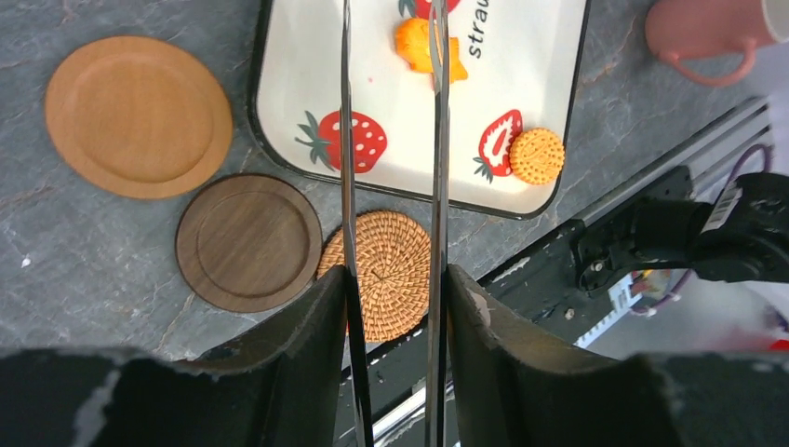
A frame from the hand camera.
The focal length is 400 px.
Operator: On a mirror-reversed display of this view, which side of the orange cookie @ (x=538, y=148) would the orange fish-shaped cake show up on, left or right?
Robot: right
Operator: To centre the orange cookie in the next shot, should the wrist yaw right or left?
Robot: right
